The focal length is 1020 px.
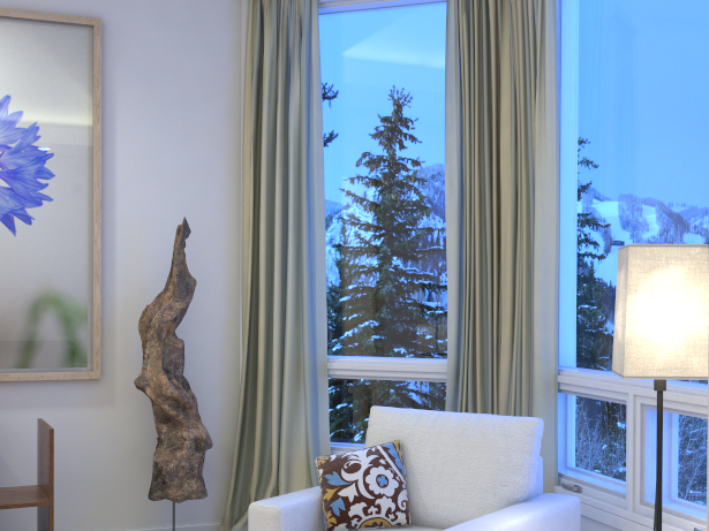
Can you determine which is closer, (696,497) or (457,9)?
(696,497)

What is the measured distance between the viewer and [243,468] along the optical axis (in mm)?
4370

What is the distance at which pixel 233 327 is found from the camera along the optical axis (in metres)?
4.42

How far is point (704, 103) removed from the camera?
295 cm

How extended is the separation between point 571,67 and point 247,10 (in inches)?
57.9

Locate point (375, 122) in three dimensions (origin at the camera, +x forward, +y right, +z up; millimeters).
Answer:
(4274, 89, 592)

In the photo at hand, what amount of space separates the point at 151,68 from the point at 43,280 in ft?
3.21

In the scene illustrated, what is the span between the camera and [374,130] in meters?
4.27

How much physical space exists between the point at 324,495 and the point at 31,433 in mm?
1560

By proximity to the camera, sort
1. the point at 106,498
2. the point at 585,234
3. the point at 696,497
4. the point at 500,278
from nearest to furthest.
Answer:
the point at 696,497, the point at 585,234, the point at 500,278, the point at 106,498

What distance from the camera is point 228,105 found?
4.44 m

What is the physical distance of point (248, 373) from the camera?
4.39m

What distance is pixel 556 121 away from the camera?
3599mm

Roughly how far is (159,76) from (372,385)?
5.12ft

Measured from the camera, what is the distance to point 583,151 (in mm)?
3592

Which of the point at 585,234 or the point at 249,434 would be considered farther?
the point at 249,434

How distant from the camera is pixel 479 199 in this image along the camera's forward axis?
155 inches

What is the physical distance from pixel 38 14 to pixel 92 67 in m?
0.28

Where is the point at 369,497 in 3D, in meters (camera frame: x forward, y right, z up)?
(3.13, 0.05, -0.71)

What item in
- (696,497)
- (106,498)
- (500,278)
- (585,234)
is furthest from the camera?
(106,498)

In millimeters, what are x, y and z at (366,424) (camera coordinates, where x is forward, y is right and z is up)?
(4187, 48, -655)

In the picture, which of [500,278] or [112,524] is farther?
[112,524]

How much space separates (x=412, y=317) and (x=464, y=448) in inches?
43.7
